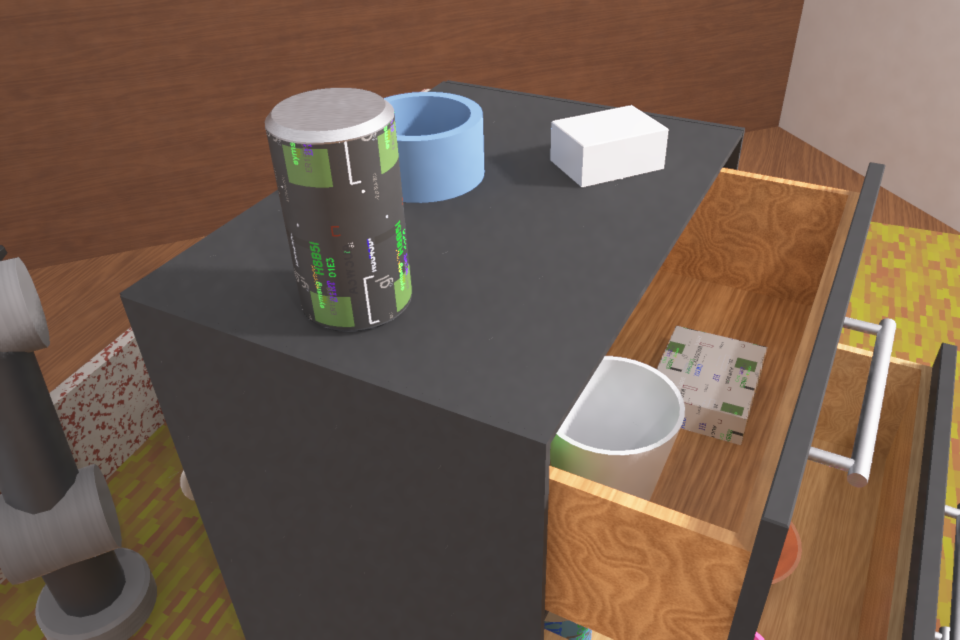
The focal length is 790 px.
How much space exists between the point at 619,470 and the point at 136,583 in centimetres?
58.3

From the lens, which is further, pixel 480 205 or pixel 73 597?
pixel 73 597

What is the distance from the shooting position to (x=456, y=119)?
617 millimetres

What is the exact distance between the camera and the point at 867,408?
495mm

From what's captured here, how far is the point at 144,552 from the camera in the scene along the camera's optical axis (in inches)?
34.92

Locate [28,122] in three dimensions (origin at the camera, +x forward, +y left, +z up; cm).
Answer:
(265.0, 151.1, 66.1)

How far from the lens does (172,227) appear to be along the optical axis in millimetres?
3023

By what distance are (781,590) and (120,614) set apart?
62.2cm

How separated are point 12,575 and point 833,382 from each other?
0.766 meters

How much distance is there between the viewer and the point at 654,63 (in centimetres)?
334.5

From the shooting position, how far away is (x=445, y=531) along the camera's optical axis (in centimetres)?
46.1

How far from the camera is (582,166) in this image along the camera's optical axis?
0.578 meters

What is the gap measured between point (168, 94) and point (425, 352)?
266.6 cm

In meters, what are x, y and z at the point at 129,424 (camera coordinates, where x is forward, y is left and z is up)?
(0.995, 0.440, -0.131)

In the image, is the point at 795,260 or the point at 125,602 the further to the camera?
the point at 125,602

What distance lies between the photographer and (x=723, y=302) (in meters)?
0.715

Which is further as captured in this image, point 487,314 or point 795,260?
point 795,260
